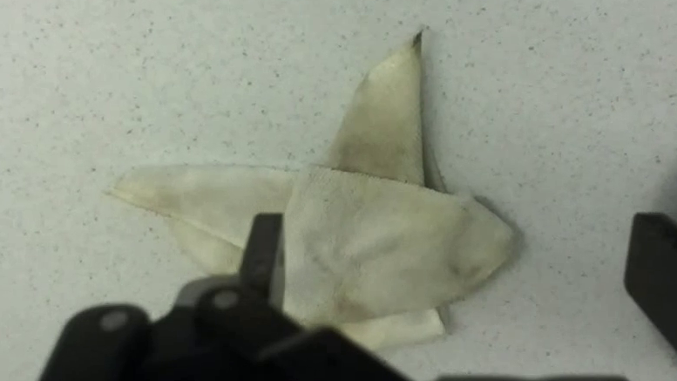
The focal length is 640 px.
Prompt: Which of the spot at pixel [160, 28] and the spot at pixel [504, 336] is at the greater distance from the camera? Reply in plain English.
Response: Of the spot at pixel [160, 28] and the spot at pixel [504, 336], the one farther from the camera is the spot at pixel [504, 336].

Prompt: how far away is the cloth located at [380, 239] from the camera in this shot
Reply in plain English.
Response: From where the picture was taken, the cloth located at [380, 239] is about 380 millimeters away.

Prompt: From where this photo was taken, how far away is the spot at pixel [486, 139]? Reply in plain English.
Response: Relative to the camera, the spot at pixel [486, 139] sits at a depth of 372 millimeters.

Prompt: How far from the camera would you say the spot at pixel [608, 309] is? Reply in plain English.
Response: The depth of the spot at pixel [608, 309] is 410 millimeters.

